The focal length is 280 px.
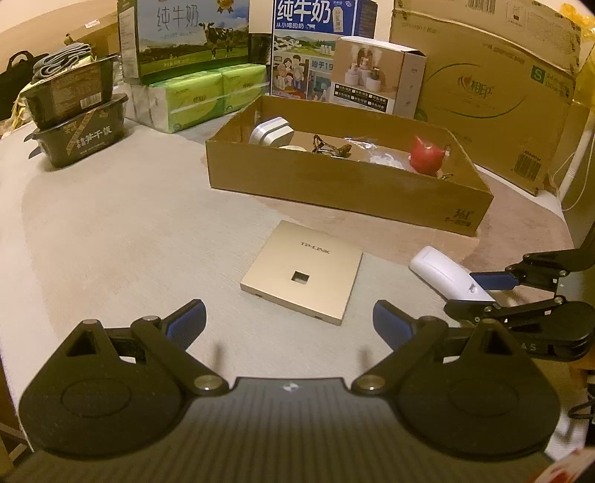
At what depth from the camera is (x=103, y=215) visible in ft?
0.91

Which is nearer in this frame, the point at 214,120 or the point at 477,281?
the point at 477,281

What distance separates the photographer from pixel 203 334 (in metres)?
0.19

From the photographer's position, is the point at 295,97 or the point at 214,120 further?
the point at 295,97

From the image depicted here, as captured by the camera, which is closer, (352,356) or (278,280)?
(352,356)

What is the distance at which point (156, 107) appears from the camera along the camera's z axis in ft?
1.42

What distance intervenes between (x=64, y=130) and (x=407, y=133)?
0.59 metres

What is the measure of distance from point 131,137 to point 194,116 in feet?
0.43

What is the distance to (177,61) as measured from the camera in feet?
1.41

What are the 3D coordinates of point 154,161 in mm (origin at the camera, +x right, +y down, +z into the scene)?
(-205, -113, 374)

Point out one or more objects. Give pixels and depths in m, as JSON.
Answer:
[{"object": "large cardboard carton", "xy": [491, 97], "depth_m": 0.368}, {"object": "humidifier box", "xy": [376, 74], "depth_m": 0.385}, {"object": "open cardboard box", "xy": [335, 182], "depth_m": 0.285}, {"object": "gold TP-LINK panel", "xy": [303, 273], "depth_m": 0.228}, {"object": "red toy", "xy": [428, 154], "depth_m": 0.320}]

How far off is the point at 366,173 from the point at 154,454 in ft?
0.90

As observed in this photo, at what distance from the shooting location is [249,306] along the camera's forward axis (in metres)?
0.21

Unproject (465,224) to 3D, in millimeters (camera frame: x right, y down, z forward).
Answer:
(208, -13, 282)

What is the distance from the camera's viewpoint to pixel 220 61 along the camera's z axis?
50.1cm

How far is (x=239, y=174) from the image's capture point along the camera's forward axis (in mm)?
304

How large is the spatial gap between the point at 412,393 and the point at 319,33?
2.039ft

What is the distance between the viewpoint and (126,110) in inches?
20.27
